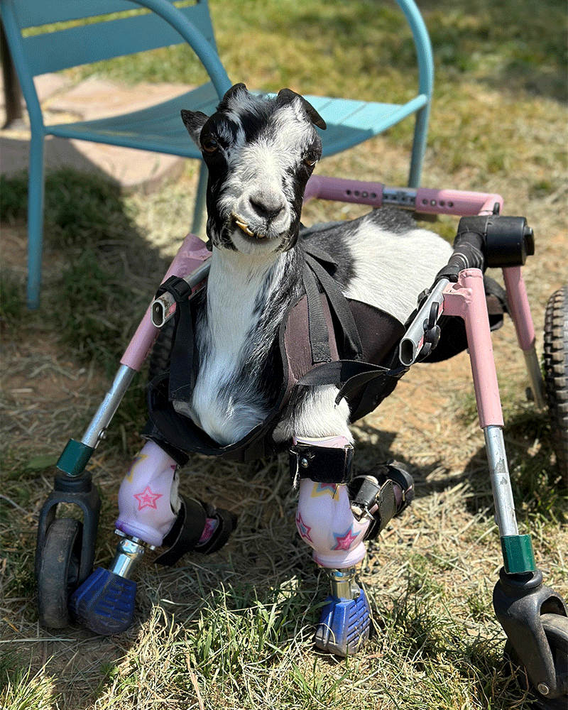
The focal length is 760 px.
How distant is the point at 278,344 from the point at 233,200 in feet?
1.18

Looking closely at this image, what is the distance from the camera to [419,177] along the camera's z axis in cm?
326

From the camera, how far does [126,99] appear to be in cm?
500

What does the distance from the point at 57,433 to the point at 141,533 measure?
0.87 metres

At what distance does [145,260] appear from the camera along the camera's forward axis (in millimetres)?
3566

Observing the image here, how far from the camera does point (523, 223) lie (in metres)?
2.07

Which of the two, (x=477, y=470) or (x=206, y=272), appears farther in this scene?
(x=477, y=470)

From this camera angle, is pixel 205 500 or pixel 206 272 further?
pixel 205 500

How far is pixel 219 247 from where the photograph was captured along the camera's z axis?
1646 millimetres

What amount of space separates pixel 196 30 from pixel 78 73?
3.41 m

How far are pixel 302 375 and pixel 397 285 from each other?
467mm

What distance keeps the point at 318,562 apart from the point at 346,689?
0.30m

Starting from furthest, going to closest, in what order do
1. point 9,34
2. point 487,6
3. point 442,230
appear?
point 487,6 → point 442,230 → point 9,34

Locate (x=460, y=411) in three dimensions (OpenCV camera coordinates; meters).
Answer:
(0.65, 0.21, 2.81)

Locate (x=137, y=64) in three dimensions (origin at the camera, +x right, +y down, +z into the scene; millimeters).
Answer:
(-1086, -2154, 5625)

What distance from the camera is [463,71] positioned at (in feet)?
18.8

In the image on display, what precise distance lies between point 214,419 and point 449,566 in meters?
0.90

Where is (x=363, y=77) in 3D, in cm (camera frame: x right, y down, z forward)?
(57, -198, 543)

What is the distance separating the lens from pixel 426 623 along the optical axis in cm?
192

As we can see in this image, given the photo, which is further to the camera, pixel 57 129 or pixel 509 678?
pixel 57 129

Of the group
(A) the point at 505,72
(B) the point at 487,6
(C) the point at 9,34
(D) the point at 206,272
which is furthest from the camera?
(B) the point at 487,6

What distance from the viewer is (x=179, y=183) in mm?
4352

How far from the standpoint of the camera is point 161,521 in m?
1.88
